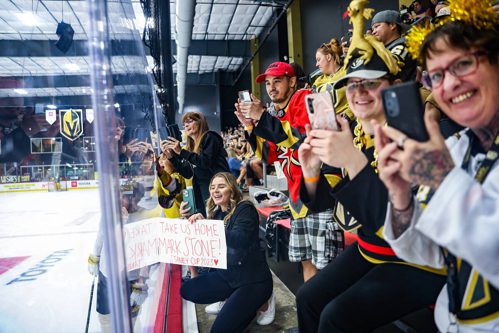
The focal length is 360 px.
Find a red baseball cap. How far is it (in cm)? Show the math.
Pixel: (276, 70)
Endpoints: (256, 78), (292, 67)
Apparent size = √((292 - 256)² + (78 - 67)²) = 38 px
Physical size ≈ 22.9 cm
Depth = focal length × physical size / apparent size = 360 × 22.9 / 38 = 216.9 cm
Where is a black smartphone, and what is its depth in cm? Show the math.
Pixel: (405, 110)
Endpoints: (394, 85), (419, 140)
Apparent size = √((419 - 394)² + (140 - 85)²) = 60 px
Physical size ≈ 14.2 cm
Depth = focal length × physical size / apparent size = 360 × 14.2 / 60 = 85.2 cm
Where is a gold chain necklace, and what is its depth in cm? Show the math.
Pixel: (361, 143)
Endpoints: (356, 119), (377, 172)
Apparent size = √((377 - 356)² + (172 - 119)²) = 57 px
Physical size ≈ 21.2 cm
Depth = focal length × physical size / apparent size = 360 × 21.2 / 57 = 133.9 cm
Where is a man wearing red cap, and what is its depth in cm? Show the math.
Pixel: (286, 153)
Endpoints: (268, 68), (320, 268)
Apparent size = √((320 - 268)² + (268 - 68)²) = 207 px
Physical size ≈ 116.7 cm
Depth = focal length × physical size / apparent size = 360 × 116.7 / 207 = 203.0 cm
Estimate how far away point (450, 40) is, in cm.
89.1
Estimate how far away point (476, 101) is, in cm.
86.7
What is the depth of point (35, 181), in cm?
169.2
